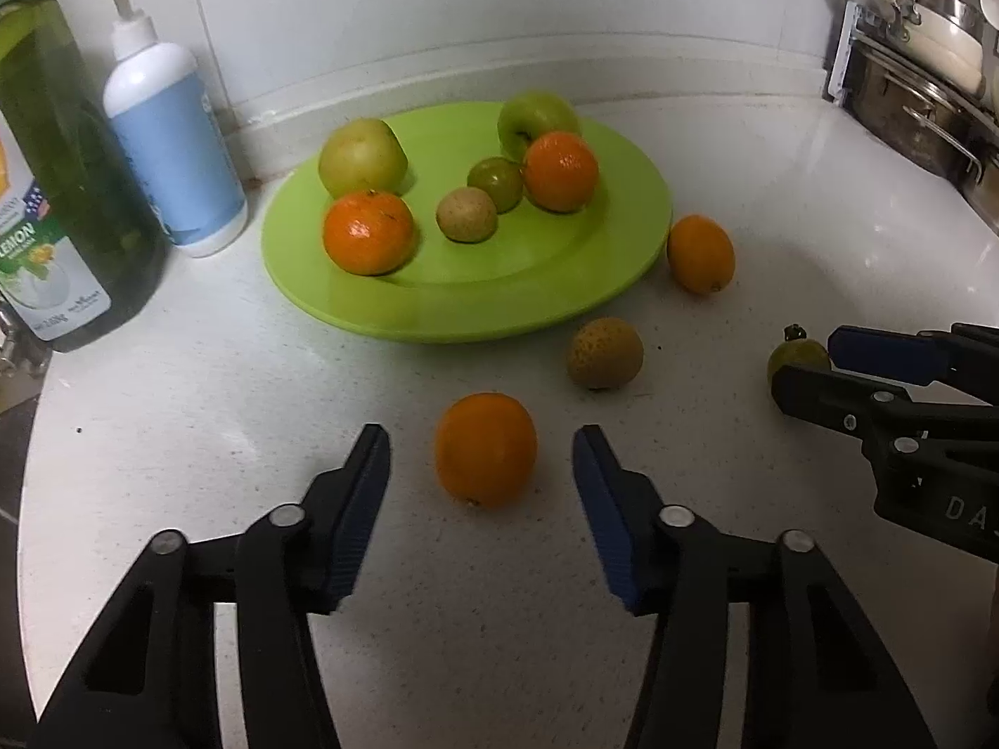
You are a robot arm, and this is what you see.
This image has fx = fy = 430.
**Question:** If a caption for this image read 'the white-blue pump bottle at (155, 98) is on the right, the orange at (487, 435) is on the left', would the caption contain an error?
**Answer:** yes

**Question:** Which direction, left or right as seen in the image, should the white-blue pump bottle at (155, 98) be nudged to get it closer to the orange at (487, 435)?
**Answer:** right

